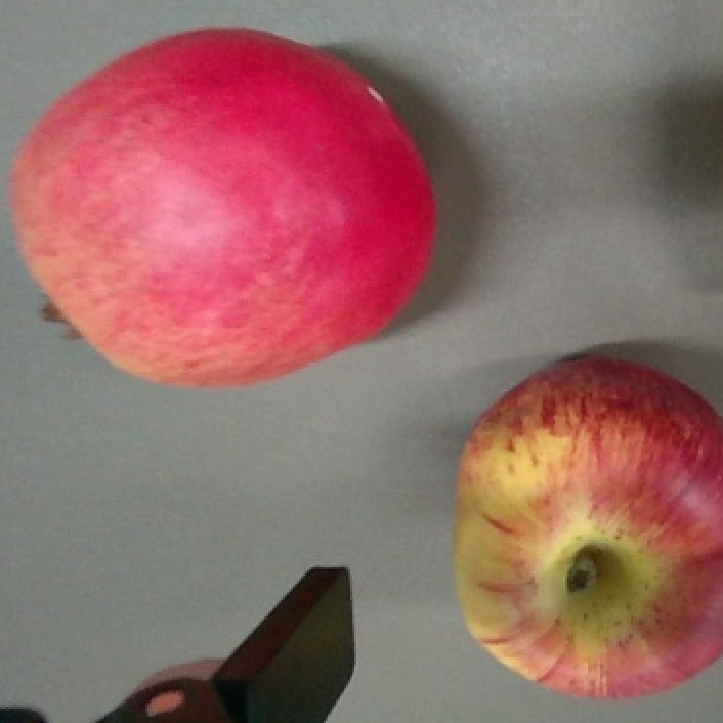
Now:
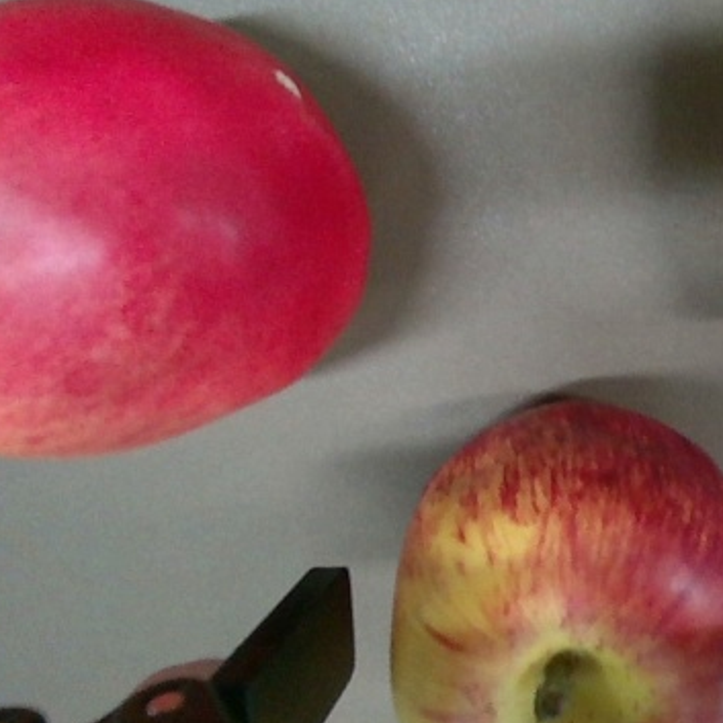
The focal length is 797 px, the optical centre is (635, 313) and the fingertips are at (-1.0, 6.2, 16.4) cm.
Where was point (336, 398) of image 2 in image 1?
[400, 357]
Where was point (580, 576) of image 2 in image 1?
[604, 476]
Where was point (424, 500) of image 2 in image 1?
[478, 429]
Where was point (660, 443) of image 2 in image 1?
[667, 386]
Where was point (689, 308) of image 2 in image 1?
[692, 285]
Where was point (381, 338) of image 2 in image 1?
[439, 308]
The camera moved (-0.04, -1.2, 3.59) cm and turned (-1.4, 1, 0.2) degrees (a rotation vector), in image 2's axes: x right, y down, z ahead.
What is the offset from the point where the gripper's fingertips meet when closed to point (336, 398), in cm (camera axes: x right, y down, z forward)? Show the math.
Same point in image 1: (400, 357)
Lens distortion: small
Corrected for the turn = (400, 357) rotated by (1.4, -1, -0.2) degrees = (385, 339)
Parallax in y = 339 - 398 = -59 px
Pixels from centre = 339 - 313 = 26 px
Depth = (focal length * move down - pixels from centre * move ahead) / parallax = (797 * (-1.2) - 26 * 3.59) / (-59) = (-956.4 - 93.34) / (-59) = -1049.74 / (-59) = 17.8 cm
Right of the camera = (x - centre x) * depth / focal length = (336 - 635) * 17.8 / 797 = -6.7 cm
Down from the camera = (y - centre y) * depth / focal length = (398 - 313) * 17.8 / 797 = 1.9 cm
From the fingertips = (right, down, depth) - fingertips = (-6.7, 1.9, 17.8) - (-1.0, 6.2, 16.4) = (-5.7, -4.3, 1.4) cm
Between the fingers? no
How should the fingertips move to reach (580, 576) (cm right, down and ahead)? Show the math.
Same point in image 1: (604, 476)
Lens distortion: small
Corrected for the turn = (604, 476) rotated by (1.4, -1, -0.2) degrees = (591, 456)
Parallax in y = 456 - 576 = -120 px
Pixels from centre = 456 - 313 = 143 px
Depth = (focal length * move down - pixels from centre * move ahead) / parallax = (797 * (-1.2) - 143 * 3.59) / (-120) = (-956.4 - 513.37) / (-120) = -1469.77 / (-120) = 12.2 cm
Right of the camera = (x - centre x) * depth / focal length = (580 - 635) * 12.2 / 797 = -0.8 cm
Down from the camera = (y - centre y) * depth / focal length = (576 - 313) * 12.2 / 797 = 4.0 cm
From the fingertips = (right, down, depth) - fingertips = (-0.8, 4.0, 12.2) - (-1.0, 6.2, 16.4) = (0.2, -2.2, -4.2) cm
Between the fingers? no
